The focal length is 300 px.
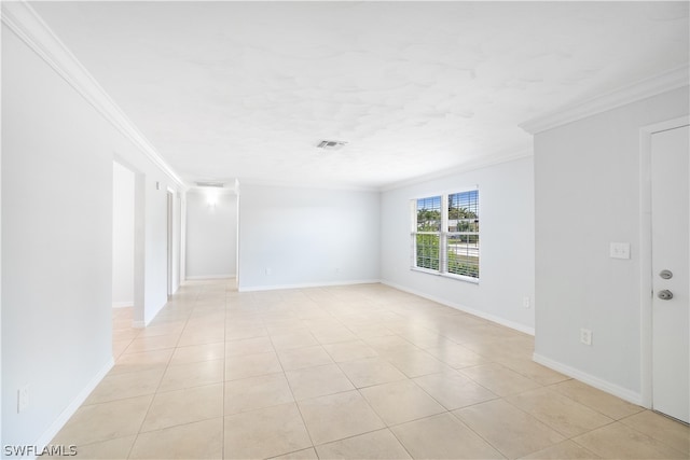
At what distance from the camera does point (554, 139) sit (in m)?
2.90

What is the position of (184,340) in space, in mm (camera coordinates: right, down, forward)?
(-1915, 1328, 3611)

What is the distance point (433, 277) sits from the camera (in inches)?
223

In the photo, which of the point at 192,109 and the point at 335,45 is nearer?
the point at 335,45

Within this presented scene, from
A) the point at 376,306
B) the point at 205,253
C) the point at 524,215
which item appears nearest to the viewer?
the point at 524,215

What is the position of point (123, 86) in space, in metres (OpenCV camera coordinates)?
(-1.67, -1.08, 2.27)

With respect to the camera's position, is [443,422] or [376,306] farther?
[376,306]

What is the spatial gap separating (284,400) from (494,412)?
1570mm

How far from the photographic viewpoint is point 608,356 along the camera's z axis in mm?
2488

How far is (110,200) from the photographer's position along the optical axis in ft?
9.02

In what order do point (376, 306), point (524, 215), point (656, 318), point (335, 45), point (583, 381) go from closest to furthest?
point (335, 45)
point (656, 318)
point (583, 381)
point (524, 215)
point (376, 306)

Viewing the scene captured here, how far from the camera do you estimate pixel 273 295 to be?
20.0 ft

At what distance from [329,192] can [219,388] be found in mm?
5160

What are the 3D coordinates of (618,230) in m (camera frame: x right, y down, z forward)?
(2.20, 0.00, 2.43)

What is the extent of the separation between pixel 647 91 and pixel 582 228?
1.12 metres

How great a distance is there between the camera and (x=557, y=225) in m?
2.88

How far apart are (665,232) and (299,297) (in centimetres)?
509

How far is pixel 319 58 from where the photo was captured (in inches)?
75.4

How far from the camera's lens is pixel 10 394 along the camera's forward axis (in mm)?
1519

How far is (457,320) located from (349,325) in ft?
5.28

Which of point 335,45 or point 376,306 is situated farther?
point 376,306

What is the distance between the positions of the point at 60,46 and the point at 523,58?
9.22ft

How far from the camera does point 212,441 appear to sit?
1890 mm
